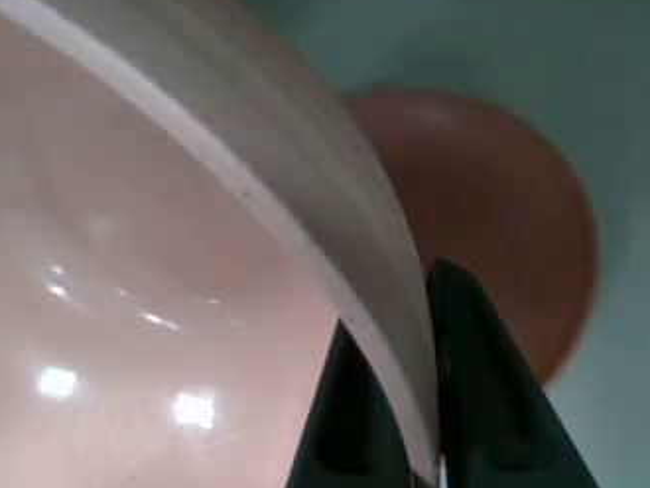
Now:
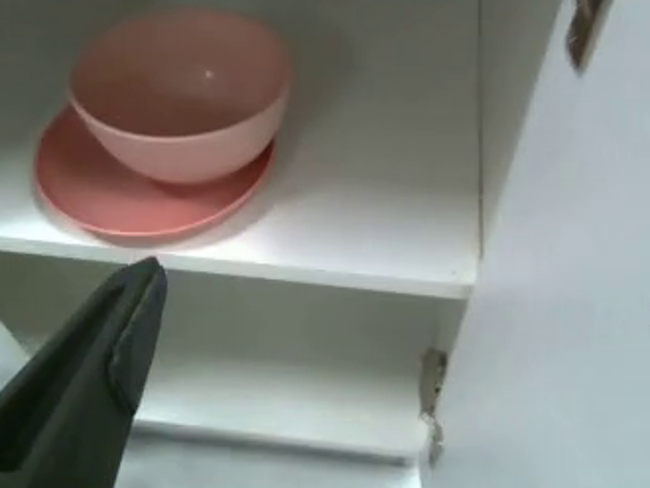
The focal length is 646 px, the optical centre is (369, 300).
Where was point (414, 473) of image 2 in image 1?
out of view
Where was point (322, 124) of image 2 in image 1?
out of view
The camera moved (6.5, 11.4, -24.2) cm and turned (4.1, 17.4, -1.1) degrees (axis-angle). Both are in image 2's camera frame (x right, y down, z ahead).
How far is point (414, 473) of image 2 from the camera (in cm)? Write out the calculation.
In image 1: out of view, so can't triangulate
Estimated depth ≈ 73.4 cm
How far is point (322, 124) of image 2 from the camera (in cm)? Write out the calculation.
In image 1: out of view, so can't triangulate
Estimated depth ≈ 46.7 cm
